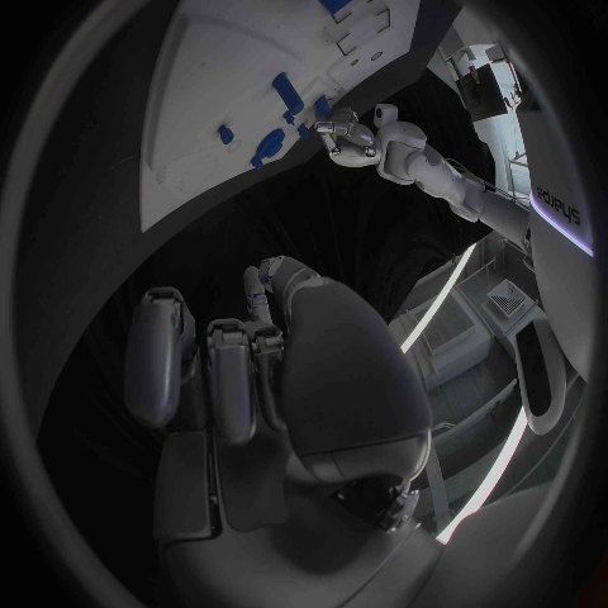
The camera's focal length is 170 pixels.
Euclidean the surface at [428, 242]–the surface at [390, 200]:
19.9 in
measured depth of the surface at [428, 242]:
43.9 in
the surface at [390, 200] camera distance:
37.0 in
